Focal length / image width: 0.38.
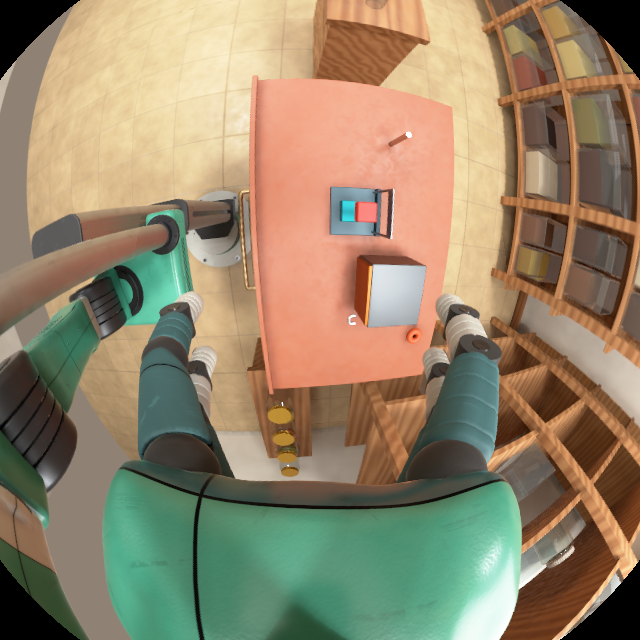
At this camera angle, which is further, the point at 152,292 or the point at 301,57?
the point at 301,57

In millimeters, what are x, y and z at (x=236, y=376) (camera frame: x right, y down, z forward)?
(-674, 456, 1831)

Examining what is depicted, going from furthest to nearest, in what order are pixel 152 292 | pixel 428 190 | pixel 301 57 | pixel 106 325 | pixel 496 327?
pixel 496 327 → pixel 301 57 → pixel 428 190 → pixel 152 292 → pixel 106 325

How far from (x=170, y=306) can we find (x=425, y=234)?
0.766 m

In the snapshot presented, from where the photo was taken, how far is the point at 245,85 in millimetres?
932

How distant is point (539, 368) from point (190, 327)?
201.4cm

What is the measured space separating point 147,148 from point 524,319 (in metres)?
3.598

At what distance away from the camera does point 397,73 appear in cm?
95.4

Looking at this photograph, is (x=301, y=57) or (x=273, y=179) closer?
(x=273, y=179)

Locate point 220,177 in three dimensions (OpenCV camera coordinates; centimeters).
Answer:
(-60.2, -86.2, 119.8)

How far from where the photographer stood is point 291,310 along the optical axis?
29.65 inches

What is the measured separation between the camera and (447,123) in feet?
1.713

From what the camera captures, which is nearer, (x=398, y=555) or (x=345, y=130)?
(x=398, y=555)

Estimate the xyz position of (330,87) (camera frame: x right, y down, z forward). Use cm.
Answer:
(3.0, -66.3, 46.0)

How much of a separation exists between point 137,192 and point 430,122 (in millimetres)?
1690

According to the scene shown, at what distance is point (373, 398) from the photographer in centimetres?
107.2

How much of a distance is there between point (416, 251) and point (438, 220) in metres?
0.133

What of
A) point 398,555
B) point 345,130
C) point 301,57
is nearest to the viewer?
point 398,555

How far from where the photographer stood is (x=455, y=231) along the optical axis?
4.960 feet

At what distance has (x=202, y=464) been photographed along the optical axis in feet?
0.128

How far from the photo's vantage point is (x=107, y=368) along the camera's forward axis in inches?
65.13

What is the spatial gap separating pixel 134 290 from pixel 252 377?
96.6 cm

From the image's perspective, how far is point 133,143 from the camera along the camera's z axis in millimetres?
954
